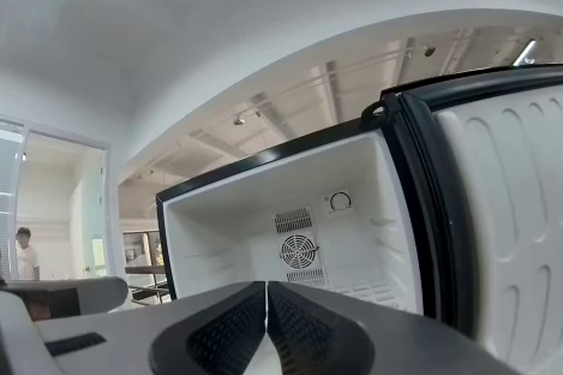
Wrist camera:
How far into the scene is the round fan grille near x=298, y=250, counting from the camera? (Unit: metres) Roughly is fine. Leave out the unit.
0.41
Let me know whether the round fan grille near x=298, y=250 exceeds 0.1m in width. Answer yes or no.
No
